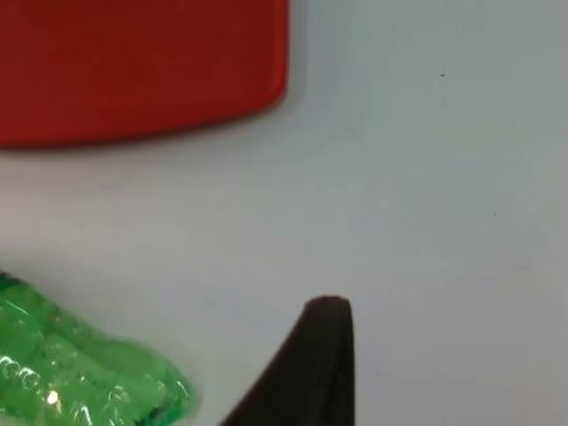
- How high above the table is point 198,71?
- 0.0 cm
